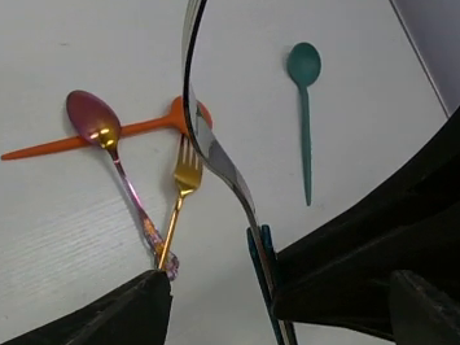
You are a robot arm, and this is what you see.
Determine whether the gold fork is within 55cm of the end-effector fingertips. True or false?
true

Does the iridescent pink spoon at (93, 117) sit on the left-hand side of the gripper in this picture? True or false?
true

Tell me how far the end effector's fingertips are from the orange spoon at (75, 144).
around 28.6cm

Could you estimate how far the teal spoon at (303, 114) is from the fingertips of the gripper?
around 40.1cm

